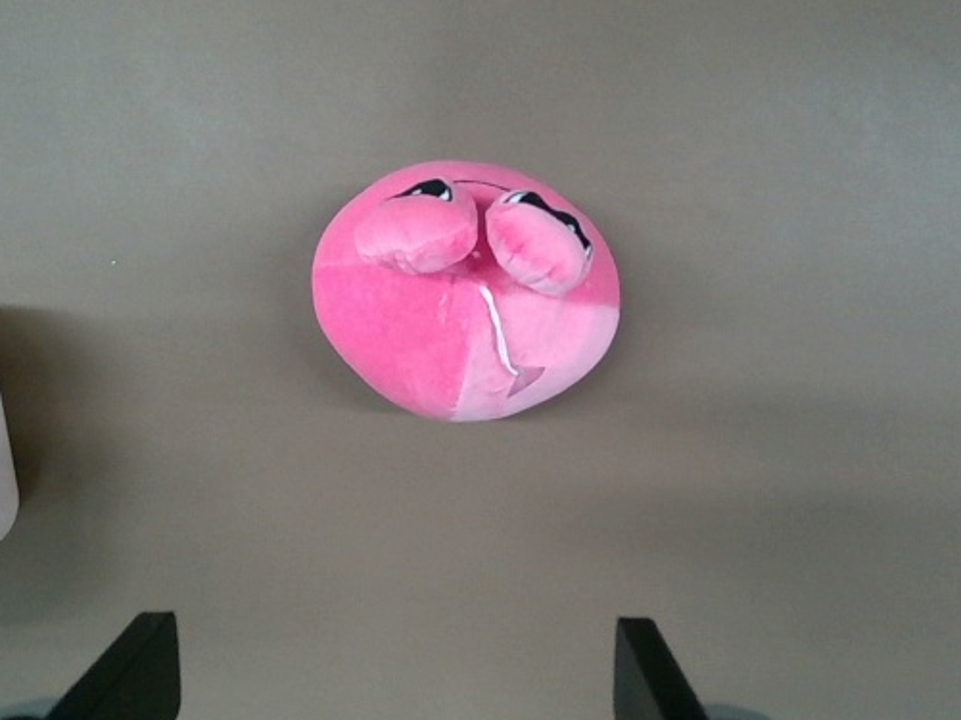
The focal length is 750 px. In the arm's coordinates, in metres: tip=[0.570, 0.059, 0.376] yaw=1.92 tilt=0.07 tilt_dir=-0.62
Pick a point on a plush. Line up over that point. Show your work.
Plush: at (468, 287)
Where the gripper would land: (455, 401)
Offset right in the image ≈ 0.009 m
Offset up in the image ≈ 0.066 m
Image right, in the arm's axes = (cos(yaw), sin(yaw)) = (cos(1.92), sin(1.92)) = (-0.342, 0.940)
Image up, in the arm's axes = (-sin(yaw), cos(yaw)) = (-0.940, -0.342)
Move = offset right * image right + offset up * image up = 0.009 * (-0.342, 0.940) + 0.066 * (-0.940, -0.342) = (-0.065, -0.014) m
New position = tip + move = (0.570, 0.059) + (-0.065, -0.014) = (0.505, 0.045) m
Length of the move = sqrt((-0.065)^2 + (-0.014)^2) = 0.066 m
Lined up already (within 0.02 m)? 0.066 >= 0.02, so no
